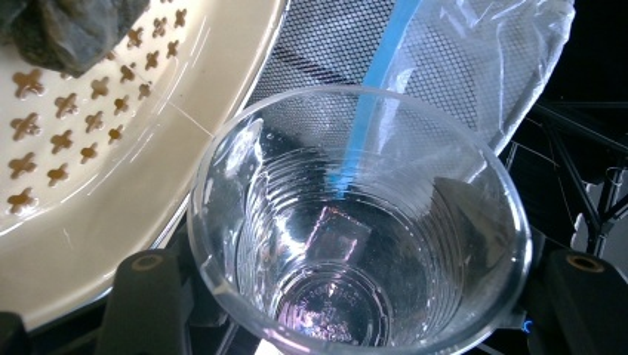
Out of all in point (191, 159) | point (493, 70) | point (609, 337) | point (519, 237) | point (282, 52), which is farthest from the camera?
point (282, 52)

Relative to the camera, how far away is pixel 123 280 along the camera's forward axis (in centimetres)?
6.2

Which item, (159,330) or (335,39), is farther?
(335,39)

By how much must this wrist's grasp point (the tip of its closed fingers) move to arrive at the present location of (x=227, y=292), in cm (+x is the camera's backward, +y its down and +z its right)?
(4.4, 1.8, -2.7)

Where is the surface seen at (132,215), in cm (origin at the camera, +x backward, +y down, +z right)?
(-11.8, 1.4, -6.7)

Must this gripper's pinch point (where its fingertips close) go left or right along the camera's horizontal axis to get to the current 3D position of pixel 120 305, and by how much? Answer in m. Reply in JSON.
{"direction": "left", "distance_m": 0.043}

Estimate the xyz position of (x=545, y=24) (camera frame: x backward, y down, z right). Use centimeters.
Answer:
(-20.4, -9.8, 14.9)

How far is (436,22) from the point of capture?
0.672ft

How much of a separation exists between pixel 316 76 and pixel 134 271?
0.204m

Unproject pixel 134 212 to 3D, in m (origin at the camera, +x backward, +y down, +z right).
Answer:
(-0.119, 0.013, -0.066)

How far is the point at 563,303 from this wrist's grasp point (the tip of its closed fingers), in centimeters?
6.7

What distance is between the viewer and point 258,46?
0.134 metres

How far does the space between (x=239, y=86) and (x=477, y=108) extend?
6.41 inches

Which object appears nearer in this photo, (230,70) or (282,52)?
(230,70)

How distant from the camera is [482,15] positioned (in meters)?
0.204

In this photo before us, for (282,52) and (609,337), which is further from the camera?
(282,52)

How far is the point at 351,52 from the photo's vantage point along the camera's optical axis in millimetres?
229

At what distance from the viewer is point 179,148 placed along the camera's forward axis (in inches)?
5.11

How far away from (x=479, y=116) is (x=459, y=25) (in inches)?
2.35

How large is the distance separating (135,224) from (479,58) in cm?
21.7

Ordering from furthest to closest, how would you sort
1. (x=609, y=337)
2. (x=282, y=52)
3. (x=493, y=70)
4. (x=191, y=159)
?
(x=282, y=52)
(x=493, y=70)
(x=191, y=159)
(x=609, y=337)

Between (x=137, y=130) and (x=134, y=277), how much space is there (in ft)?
0.262

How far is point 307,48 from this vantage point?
0.772 feet

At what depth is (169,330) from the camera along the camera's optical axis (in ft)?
0.171

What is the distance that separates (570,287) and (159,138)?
135mm

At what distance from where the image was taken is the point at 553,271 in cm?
6.5

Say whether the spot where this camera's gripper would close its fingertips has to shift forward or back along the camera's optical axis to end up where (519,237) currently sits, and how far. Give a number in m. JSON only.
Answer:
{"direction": "back", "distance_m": 0.035}
